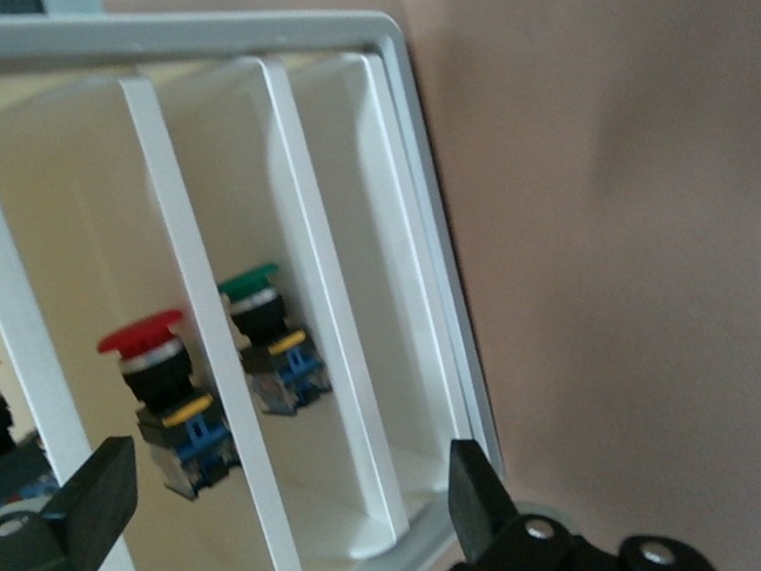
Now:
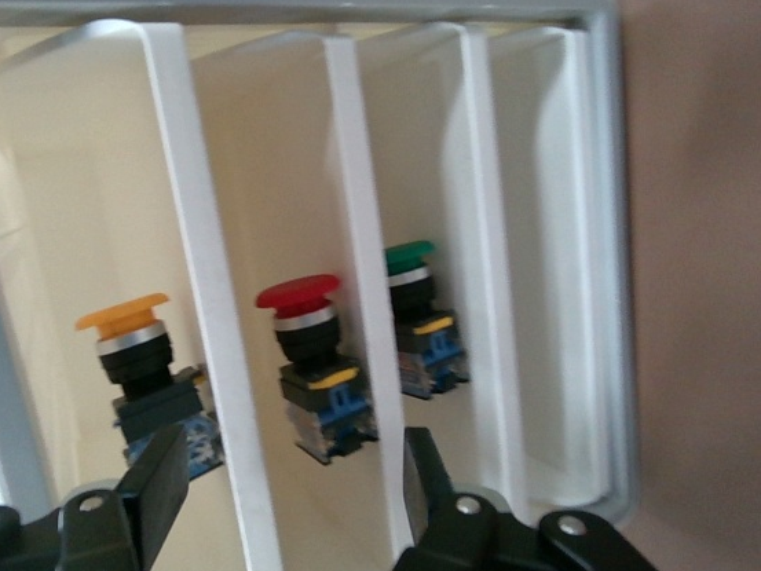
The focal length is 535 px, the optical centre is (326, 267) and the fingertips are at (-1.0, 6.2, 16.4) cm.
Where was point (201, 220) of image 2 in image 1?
[3, 272]
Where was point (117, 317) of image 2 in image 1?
out of view
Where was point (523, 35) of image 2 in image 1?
[329, 62]
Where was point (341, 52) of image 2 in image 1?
[141, 94]
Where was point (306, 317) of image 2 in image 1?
[150, 355]
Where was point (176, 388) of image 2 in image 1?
[17, 453]
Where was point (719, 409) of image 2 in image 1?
[547, 371]
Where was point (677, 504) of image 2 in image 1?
[533, 464]
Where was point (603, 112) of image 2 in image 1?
[408, 126]
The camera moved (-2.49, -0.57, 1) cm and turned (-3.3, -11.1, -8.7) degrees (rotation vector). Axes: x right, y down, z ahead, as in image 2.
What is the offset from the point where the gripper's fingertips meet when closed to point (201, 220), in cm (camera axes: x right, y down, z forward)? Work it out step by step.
In image 1: (3, 272)
Lens distortion: small
Without the rotation = (3, 272) rotated by (3.3, 11.1, 8.7) degrees = (135, 205)
Parallax in x = 135 − 201 = -66 px
Pixels from centre = 135 − 326 = -191 px
Depth = (focal length × move right − pixels from centre × move ahead) / parallax = (535 × (-2.49) − (-191) × 1) / (-66) = (-1332.15 − (-191)) / (-66) = -1141.15 / (-66) = 17.3 cm
Right of the camera = (x − centre x) × depth / focal length = (201 − 326) × 17.3 / 535 = -4.0 cm
Down from the camera = (y − centre y) × depth / focal length = (220 − 267) × 17.3 / 535 = -1.5 cm
From the fingertips = (right, down, depth) − fingertips = (-4.0, -1.5, 17.3) − (-1.0, 6.2, 16.4) = (-3.0, -7.7, 0.9) cm
Is that point where the fingertips would close? no
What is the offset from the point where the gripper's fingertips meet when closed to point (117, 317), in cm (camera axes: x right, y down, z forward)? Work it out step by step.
In image 1: out of view, so can't triangulate
Depth by eye ≈ 21.5 cm
Right of the camera = (x − centre x) × depth / focal length = (117 − 326) × 21.5 / 535 = -8.4 cm
Down from the camera = (y − centre y) × depth / focal length = (317 − 267) × 21.5 / 535 = 2.0 cm
From the fingertips = (right, down, depth) − fingertips = (-8.4, 2.0, 21.5) − (-1.0, 6.2, 16.4) = (-7.4, -4.2, 5.1) cm
Is that point where the fingertips would close? no
